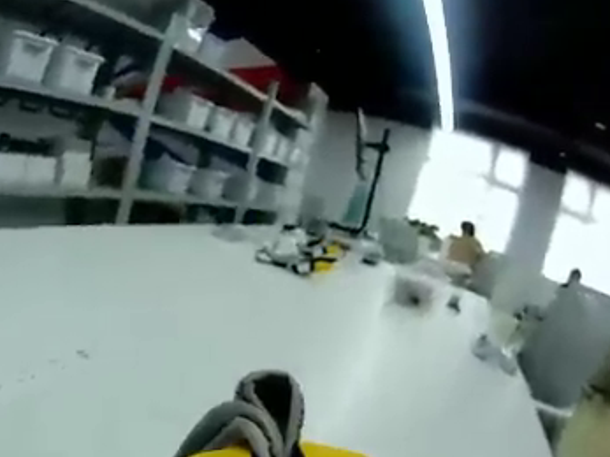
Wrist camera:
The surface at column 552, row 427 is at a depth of 0.71 metres.
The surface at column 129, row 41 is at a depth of 2.23 metres.
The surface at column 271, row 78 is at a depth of 4.59 metres.
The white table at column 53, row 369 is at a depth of 0.30 metres.
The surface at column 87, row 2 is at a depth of 1.54 metres.
